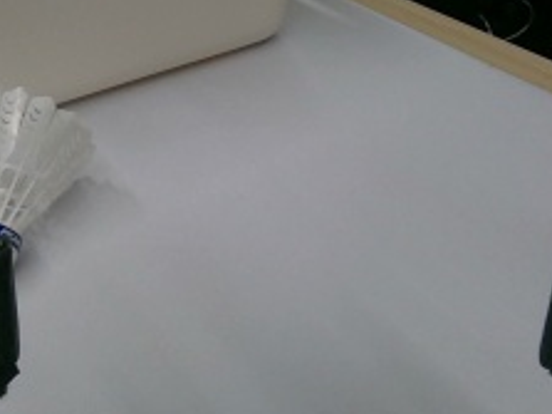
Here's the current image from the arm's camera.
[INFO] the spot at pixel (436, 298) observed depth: 237 mm
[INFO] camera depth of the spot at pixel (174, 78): 357 mm
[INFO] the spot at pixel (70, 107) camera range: 321 mm
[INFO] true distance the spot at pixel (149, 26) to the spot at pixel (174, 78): 44 mm
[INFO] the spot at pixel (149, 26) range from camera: 320 mm
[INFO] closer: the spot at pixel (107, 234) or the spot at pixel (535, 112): The spot at pixel (107, 234)
